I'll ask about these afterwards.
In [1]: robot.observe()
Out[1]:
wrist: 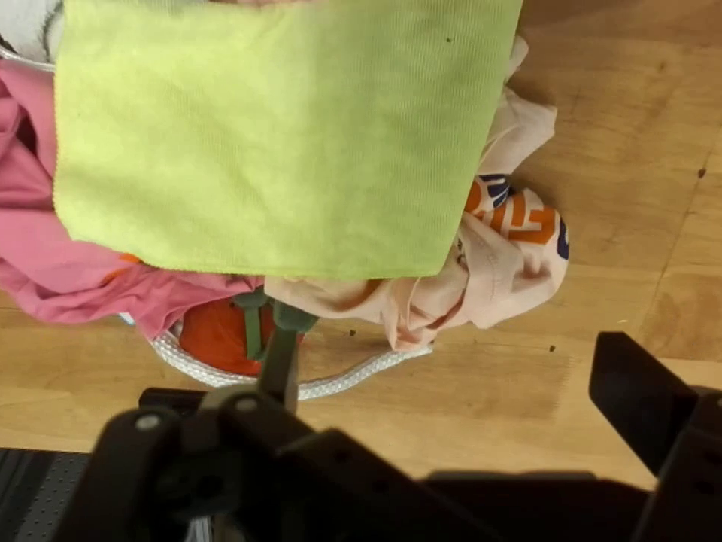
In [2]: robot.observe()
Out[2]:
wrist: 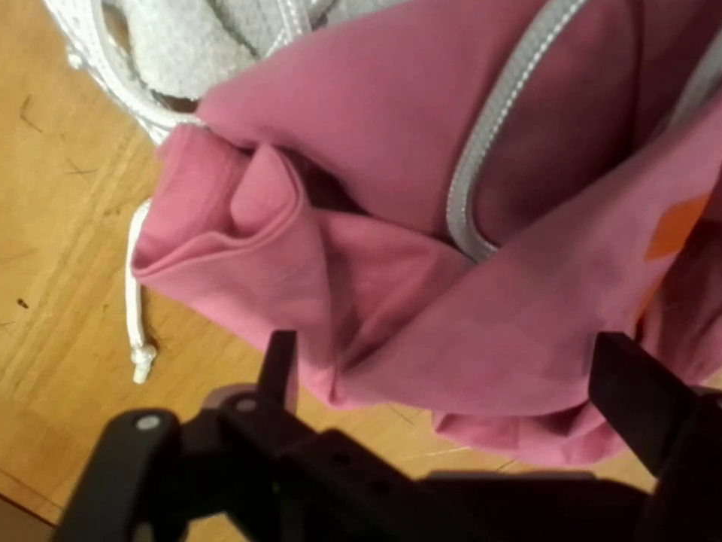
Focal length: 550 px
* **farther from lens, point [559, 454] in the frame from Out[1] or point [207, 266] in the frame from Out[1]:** point [559, 454] in the frame from Out[1]
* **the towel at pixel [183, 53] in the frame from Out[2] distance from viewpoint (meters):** 0.150
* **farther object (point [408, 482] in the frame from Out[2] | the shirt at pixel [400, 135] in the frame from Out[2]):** shirt at pixel [400, 135] in the frame from Out[2]
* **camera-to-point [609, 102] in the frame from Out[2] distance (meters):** 0.135
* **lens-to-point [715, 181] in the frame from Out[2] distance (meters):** 0.131
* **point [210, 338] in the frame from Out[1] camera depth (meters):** 0.367
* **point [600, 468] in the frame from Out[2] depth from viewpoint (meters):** 0.265
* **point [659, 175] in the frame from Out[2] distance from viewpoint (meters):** 0.127
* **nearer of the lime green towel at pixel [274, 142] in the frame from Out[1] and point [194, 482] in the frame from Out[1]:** point [194, 482] in the frame from Out[1]
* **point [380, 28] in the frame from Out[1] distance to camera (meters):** 0.286
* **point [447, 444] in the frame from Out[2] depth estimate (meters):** 0.274
